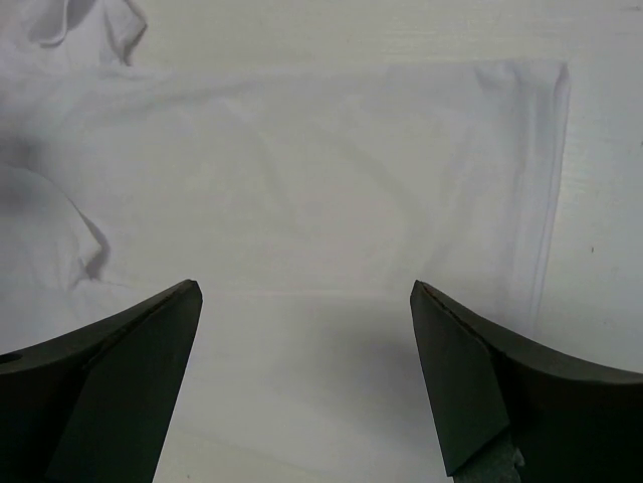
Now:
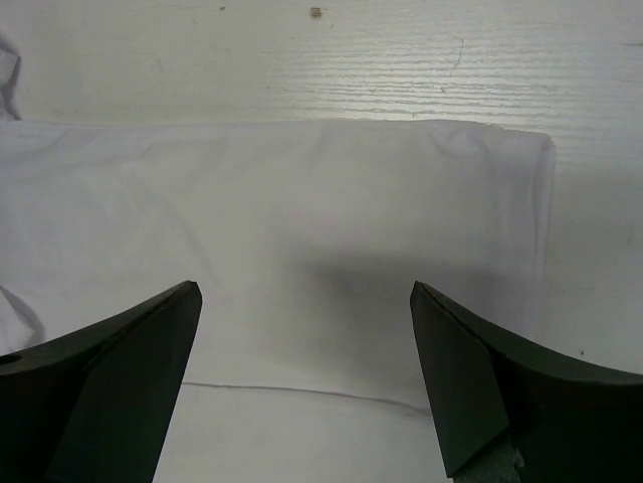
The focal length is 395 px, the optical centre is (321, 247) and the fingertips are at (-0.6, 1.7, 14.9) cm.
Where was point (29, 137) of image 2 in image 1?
[139, 79]
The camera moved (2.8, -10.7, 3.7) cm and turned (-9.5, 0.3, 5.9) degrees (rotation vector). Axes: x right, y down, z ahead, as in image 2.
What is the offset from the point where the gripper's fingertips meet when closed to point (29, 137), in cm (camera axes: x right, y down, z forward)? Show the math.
Match in image 1: (139, 79)
Lens distortion: small
Without the rotation = (139, 79) rotated by (9.5, -0.3, -5.9) degrees = (99, 17)
Disparity in y = 17 − 137 = -120 px
Pixels from centre = 17 − 247 = -230 px
Depth = (focal length × move down − pixels from centre × move ahead) ÷ disparity = (395 × (-10.7) − (-230) × 3.7) ÷ (-120) = (-4226.5 − (-851)) ÷ (-120) = -3375.5 ÷ (-120) = 28.1 cm
Right of the camera ≈ -21.1 cm
Down from the camera ≈ -8.0 cm
From the fingertips = (right, down, depth) − fingertips = (-21.1, -8.0, 28.1) − (-0.6, 1.7, 14.9) = (-20.5, -9.7, 13.2) cm
Would the fingertips close on that exact spot? no
